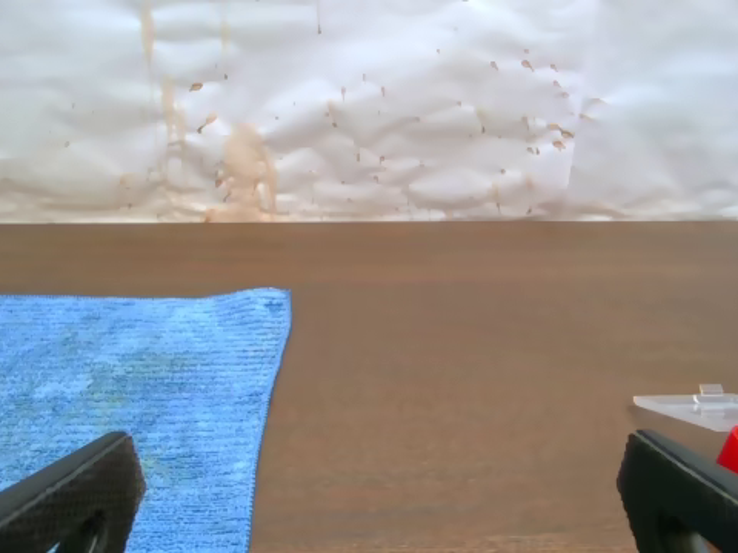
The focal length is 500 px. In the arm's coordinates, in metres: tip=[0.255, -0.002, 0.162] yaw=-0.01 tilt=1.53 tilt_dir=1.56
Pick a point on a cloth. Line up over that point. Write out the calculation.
Cloth: at (88, 386)
Going straight down, the gripper lands: below the picture
Error right in the picture ~ -0.208 m
Error up in the picture ~ 0.192 m
Picture right, in the arm's axes = (cos(yaw), sin(yaw)) = (cos(-0.01), sin(-0.01)) = (1.000, -0.010)
Picture up, in the arm's axes = (-sin(yaw), cos(yaw)) = (0.010, 1.000)
Move = error right * picture right + error up * picture up = -0.208 * (1.000, -0.010) + 0.192 * (0.010, 1.000) = (-0.206, 0.194) m
New position = tip + move = (0.255, -0.002) + (-0.206, 0.194) = (0.049, 0.192) m
Length of the move = sqrt((-0.206)**2 + 0.194**2) = 0.283 m
Lined up before the move (within 0.02 m)? 0.283 >= 0.02, so no
